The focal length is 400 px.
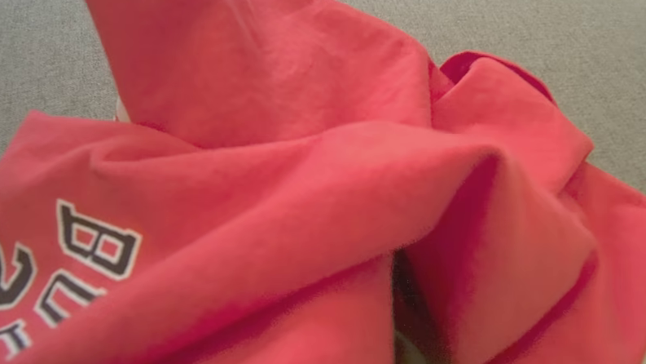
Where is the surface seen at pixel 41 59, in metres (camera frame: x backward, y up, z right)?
(-0.225, 0.063, -0.144)

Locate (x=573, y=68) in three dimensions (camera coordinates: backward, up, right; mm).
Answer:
(-262, 79, 173)

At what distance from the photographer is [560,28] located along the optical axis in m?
0.279

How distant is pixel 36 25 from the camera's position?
23.8 centimetres

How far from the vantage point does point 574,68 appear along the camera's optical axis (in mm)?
263

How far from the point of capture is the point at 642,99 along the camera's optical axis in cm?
25.9

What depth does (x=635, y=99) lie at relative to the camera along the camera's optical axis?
0.846 feet

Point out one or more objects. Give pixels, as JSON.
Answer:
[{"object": "red jersey", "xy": [221, 226]}]

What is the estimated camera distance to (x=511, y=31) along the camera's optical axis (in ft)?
0.885

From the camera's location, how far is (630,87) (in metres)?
0.263

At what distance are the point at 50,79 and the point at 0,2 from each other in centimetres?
7.4

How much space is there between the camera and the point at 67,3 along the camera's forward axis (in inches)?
9.76
